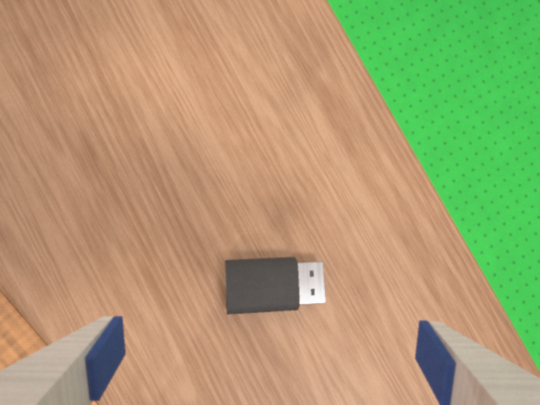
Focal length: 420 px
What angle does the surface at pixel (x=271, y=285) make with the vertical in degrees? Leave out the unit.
90

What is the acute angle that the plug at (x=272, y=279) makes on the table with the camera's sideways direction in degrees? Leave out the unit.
3

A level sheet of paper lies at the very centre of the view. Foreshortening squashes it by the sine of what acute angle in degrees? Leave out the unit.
79

